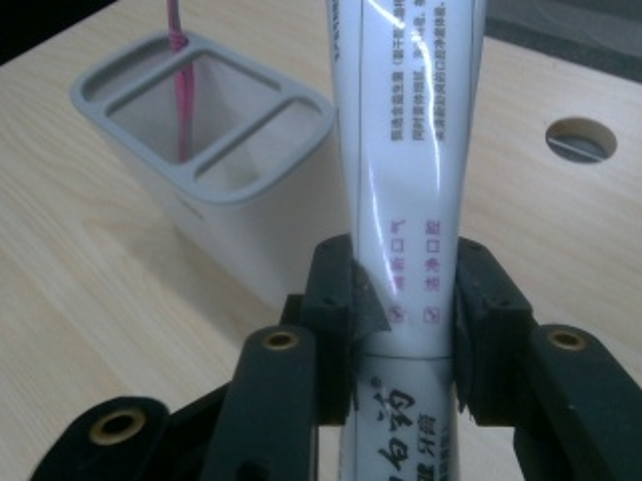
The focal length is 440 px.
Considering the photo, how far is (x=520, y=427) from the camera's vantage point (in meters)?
0.069

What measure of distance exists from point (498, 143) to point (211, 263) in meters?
0.230

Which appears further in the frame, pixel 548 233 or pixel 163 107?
pixel 548 233

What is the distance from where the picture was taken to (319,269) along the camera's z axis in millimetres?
87

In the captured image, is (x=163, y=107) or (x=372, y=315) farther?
(x=163, y=107)

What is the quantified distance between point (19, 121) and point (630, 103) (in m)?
0.546

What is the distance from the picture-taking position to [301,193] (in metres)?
0.197

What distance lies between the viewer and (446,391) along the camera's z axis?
8.3cm

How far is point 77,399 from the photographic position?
0.270m

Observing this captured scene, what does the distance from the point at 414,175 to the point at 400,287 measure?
0.071ft

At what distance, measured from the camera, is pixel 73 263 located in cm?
32.9

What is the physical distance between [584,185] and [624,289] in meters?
0.082

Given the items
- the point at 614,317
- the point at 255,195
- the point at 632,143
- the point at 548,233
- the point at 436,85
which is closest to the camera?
the point at 436,85

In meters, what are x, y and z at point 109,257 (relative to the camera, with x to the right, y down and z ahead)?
(-0.151, 0.012, 0.326)

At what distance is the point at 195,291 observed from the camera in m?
0.298

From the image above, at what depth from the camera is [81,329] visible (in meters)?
0.296

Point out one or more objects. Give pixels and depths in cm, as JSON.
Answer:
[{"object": "tube", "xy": [404, 171], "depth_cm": 7.9}]

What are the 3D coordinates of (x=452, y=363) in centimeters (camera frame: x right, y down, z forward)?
(2.6, 2.4, 8.4)
